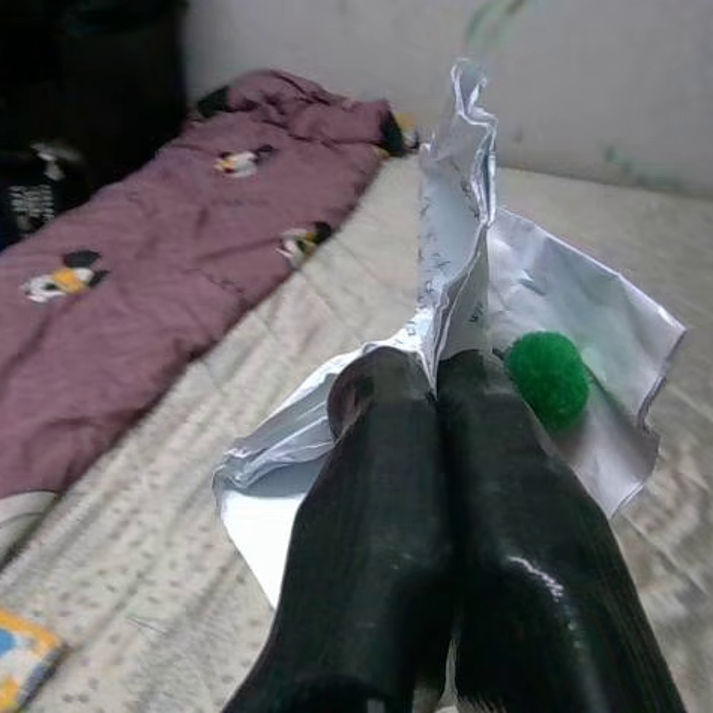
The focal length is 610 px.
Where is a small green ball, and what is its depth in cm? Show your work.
Location: (548, 377)
Opposite edges: (525, 334), (577, 418)
Size in pixels = √((577 - 525)² + (418 - 334)²) = 99 px
True size ≈ 2.0 cm
Distance = focal length × true size / size in pixels = 610 × 2.0 / 99 = 12.3 cm
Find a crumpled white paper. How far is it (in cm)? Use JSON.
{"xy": [560, 300], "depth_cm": 12.3}
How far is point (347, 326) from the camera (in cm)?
81.5
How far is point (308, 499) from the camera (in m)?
0.068
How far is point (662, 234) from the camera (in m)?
1.089
